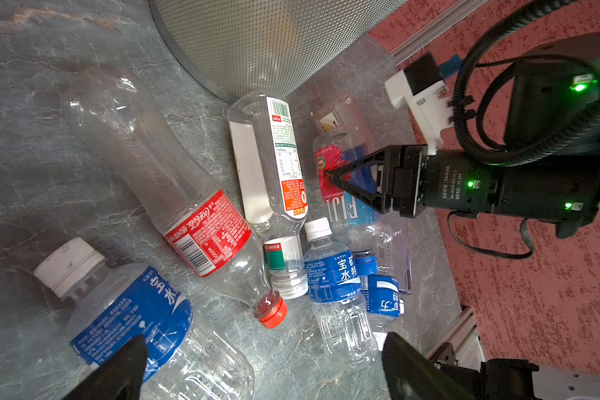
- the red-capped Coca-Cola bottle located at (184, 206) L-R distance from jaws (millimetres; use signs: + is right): -59
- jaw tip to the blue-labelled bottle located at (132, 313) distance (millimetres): 92
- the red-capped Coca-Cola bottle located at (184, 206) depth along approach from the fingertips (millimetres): 106
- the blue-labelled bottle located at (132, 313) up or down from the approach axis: down
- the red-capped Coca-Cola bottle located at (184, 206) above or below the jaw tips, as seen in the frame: above
